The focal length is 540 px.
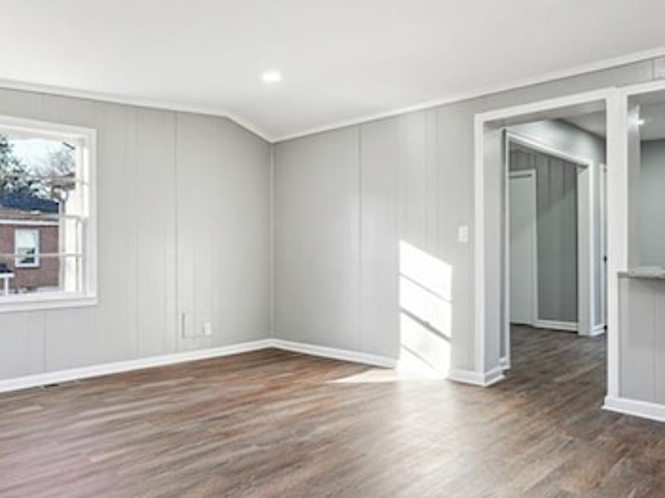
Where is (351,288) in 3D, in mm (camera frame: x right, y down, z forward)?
(173, 403, 5580)

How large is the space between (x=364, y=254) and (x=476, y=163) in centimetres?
142

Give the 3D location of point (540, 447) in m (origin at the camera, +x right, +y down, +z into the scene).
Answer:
(1.17, 1.13, 3.23)

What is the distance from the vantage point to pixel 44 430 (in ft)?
10.8

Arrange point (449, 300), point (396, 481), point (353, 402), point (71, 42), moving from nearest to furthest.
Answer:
1. point (396, 481)
2. point (71, 42)
3. point (353, 402)
4. point (449, 300)

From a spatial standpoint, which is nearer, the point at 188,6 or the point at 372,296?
the point at 188,6

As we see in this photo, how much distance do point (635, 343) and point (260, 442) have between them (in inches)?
104

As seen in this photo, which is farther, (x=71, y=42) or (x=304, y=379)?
(x=304, y=379)

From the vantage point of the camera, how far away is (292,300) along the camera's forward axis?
6.07 m

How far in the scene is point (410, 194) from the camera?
5113mm

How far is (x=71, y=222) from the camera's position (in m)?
4.69

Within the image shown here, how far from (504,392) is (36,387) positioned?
3.77m

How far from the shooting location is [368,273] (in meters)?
5.45

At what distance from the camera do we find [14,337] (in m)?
4.26

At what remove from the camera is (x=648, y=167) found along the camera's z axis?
24.7 feet

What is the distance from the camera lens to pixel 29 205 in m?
4.43

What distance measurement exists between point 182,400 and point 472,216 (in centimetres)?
278

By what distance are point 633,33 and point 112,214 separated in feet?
13.8

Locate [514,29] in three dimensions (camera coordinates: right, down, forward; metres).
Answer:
(1.09, -1.34, 3.40)

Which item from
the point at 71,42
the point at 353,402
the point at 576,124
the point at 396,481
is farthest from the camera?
the point at 576,124

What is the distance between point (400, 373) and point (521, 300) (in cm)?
376

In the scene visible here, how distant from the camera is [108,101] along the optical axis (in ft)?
15.7

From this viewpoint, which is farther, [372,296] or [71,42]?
[372,296]
